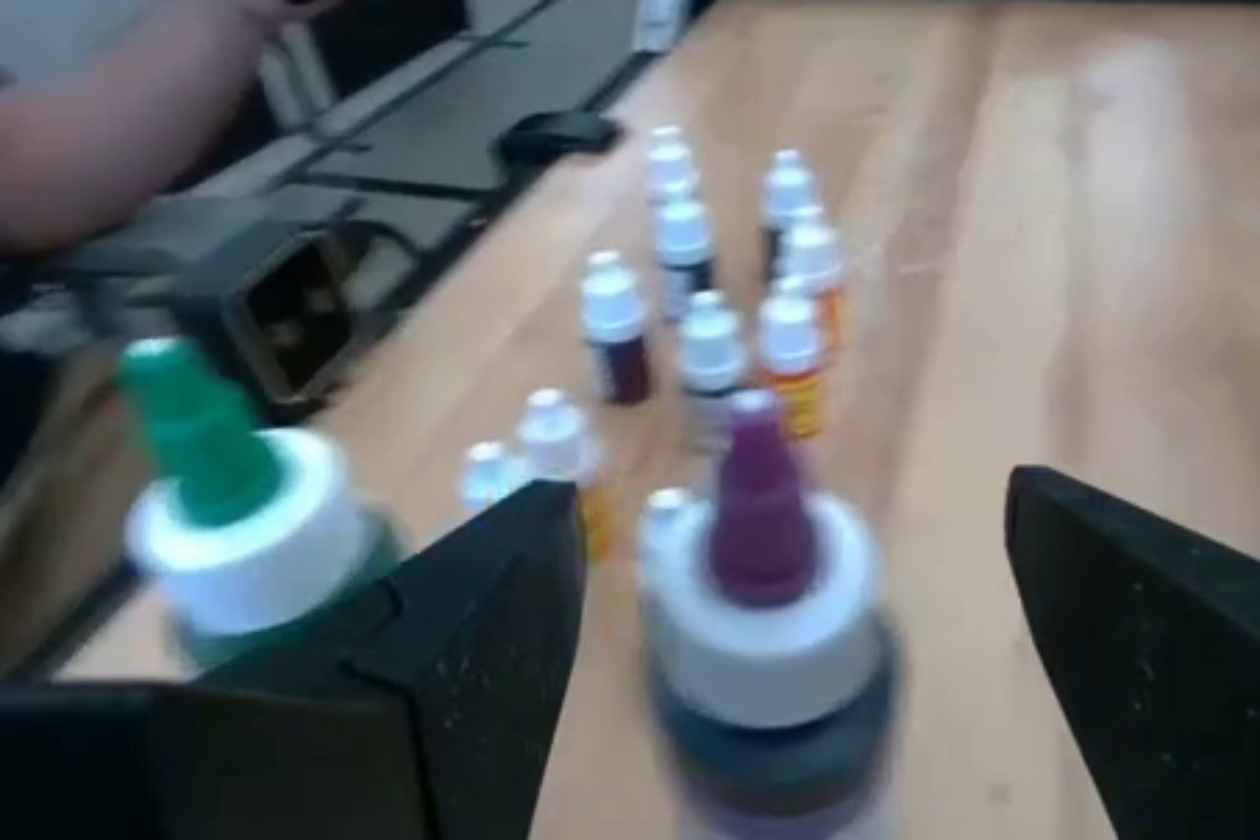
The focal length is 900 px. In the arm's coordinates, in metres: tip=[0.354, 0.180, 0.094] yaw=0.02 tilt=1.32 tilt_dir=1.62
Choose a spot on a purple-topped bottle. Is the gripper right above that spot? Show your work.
Purple-topped bottle: at (760, 593)
Going straight down, the gripper lands at: (805, 551)
Offset right in the image ≈ -0.006 m
Offset up in the image ≈ -0.001 m
Image right, in the arm's axes = (cos(yaw), sin(yaw)) = (cos(0.02), sin(0.02)) = (1.000, 0.020)
Image up, in the arm's axes = (-sin(yaw), cos(yaw)) = (-0.020, 1.000)
Move = offset right * image right + offset up * image up = -0.006 * (1.000, 0.020) + (-0.001) * (-0.020, 1.000) = (-0.006, -0.001) m
Target = tip + move = (0.354, 0.180) + (-0.006, -0.001) = (0.348, 0.179) m
Distance to move = sqrt((-0.006)^2 + (-0.001)^2) = 0.006 m
Lined up (within 0.02 m)? 0.006 < 0.02, so yes
